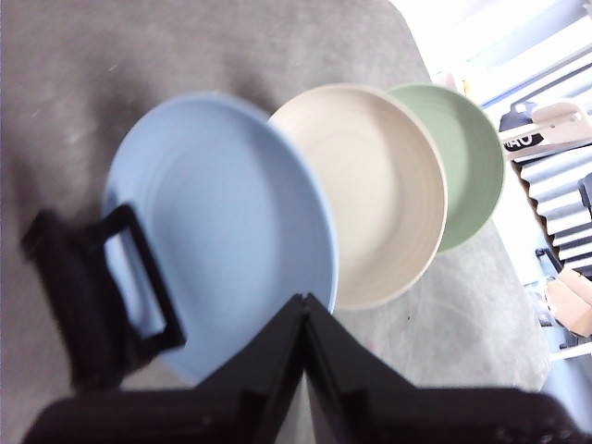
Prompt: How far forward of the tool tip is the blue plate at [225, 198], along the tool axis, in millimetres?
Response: Around 187 mm to go.

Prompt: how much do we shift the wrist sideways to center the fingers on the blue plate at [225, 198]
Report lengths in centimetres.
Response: Approximately 5.8 cm left.

